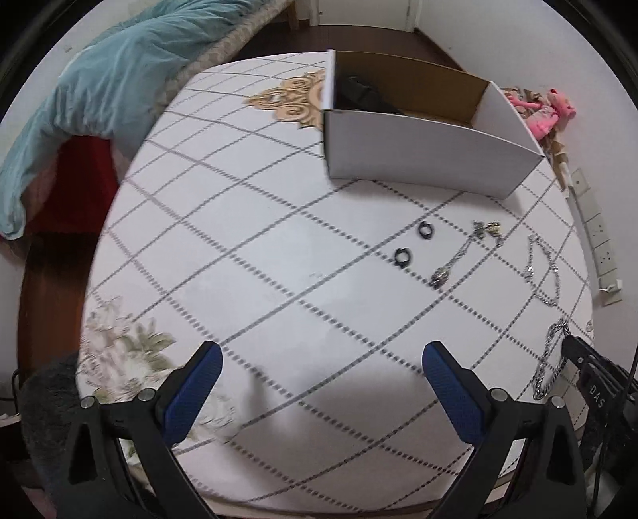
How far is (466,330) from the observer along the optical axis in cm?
15.1

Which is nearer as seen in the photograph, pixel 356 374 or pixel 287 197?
pixel 356 374

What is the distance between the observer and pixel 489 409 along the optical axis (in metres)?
0.06

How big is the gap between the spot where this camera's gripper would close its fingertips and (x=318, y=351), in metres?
0.03

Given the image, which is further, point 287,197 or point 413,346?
point 287,197

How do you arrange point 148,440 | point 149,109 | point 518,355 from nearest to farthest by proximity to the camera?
point 148,440 → point 518,355 → point 149,109

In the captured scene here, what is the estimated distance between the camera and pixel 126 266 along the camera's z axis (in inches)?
6.90

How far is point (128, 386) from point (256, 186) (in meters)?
0.21

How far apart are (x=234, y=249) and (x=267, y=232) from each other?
0.03 metres

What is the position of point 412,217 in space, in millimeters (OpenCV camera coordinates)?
(71, -42, 180)

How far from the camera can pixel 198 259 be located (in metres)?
0.17

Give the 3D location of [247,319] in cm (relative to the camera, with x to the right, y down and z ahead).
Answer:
(-5.0, 3.3, 16.0)

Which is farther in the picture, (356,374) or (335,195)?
(335,195)

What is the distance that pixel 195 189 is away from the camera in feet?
0.65

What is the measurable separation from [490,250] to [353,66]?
21.4cm

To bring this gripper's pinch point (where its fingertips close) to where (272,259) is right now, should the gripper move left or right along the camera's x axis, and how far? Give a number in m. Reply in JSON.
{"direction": "left", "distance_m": 0.035}

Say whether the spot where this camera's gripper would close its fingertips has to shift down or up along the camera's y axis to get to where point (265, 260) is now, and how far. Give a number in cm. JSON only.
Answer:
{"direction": "up", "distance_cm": 4.3}

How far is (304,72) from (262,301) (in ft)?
1.04

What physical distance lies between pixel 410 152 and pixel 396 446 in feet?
0.68

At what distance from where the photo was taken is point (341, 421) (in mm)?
137

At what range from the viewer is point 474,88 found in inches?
6.67

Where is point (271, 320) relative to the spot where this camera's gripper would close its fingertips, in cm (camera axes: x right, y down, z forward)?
(-3.3, -0.2, 2.9)

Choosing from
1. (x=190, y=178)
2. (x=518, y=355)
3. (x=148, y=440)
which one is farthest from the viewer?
(x=190, y=178)

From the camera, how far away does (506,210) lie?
181mm

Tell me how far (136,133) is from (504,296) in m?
0.47

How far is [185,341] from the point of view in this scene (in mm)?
155

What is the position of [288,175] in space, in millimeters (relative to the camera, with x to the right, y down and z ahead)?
(-28, -81, 196)
